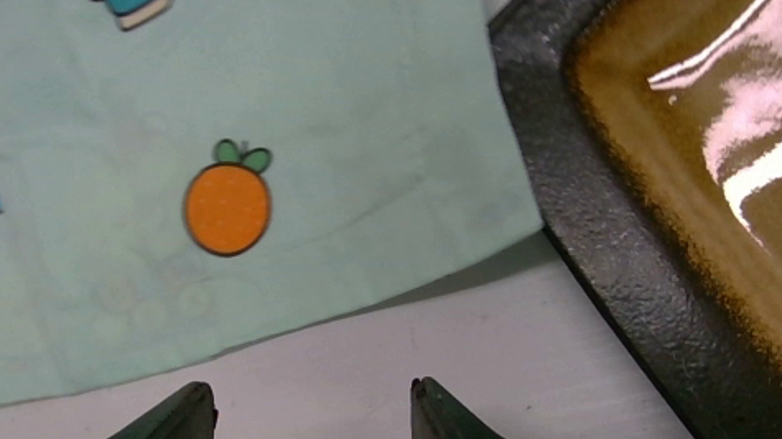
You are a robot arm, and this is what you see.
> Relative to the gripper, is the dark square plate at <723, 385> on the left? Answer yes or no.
no
